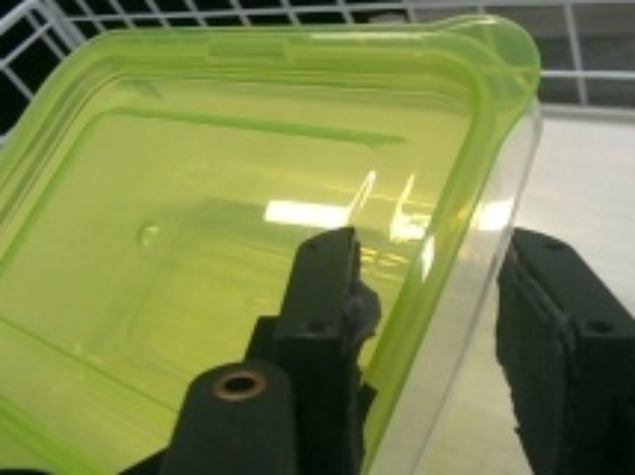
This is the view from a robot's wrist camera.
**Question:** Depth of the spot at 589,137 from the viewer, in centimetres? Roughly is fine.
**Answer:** 18

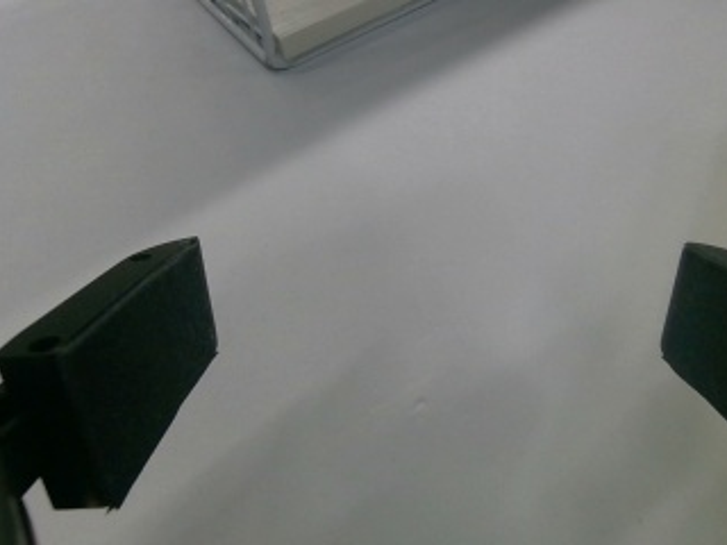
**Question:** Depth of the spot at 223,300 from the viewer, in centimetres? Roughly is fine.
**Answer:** 15

